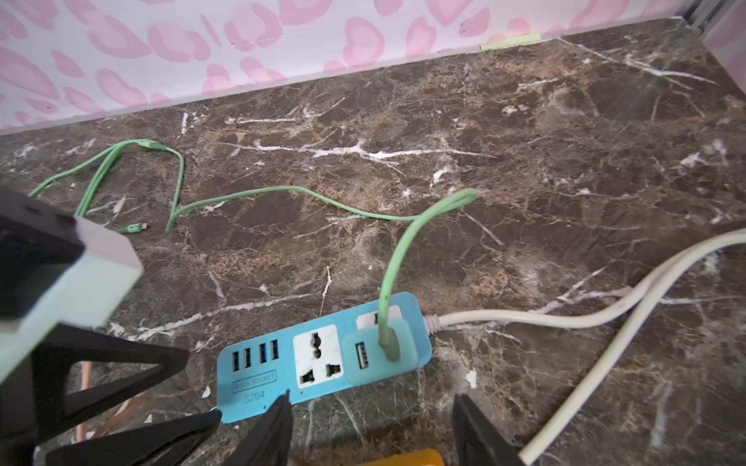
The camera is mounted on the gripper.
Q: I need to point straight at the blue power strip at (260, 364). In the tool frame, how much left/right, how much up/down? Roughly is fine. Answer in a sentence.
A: The gripper should go 82 mm left and 80 mm down.
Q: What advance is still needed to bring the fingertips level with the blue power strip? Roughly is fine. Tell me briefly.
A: Around 69 mm to go.
